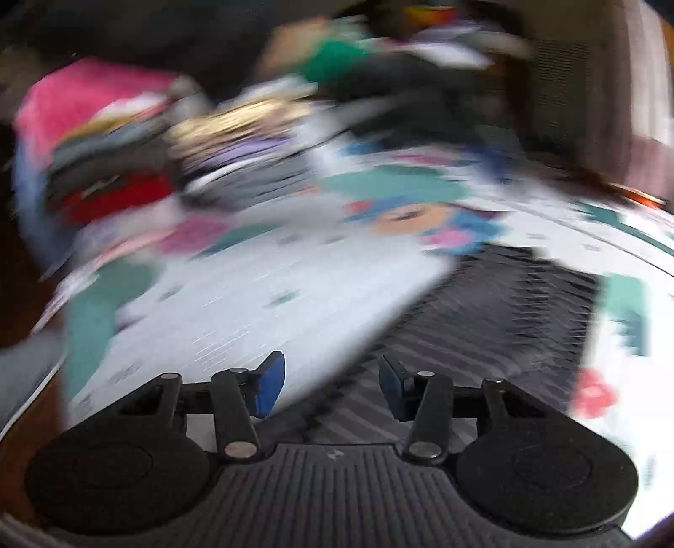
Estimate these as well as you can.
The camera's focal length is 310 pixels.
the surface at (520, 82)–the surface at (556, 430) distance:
146.8 centimeters
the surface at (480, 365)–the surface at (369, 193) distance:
47.5 centimeters
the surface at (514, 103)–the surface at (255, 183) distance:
115.8 centimeters
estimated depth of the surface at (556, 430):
5.2 centimeters
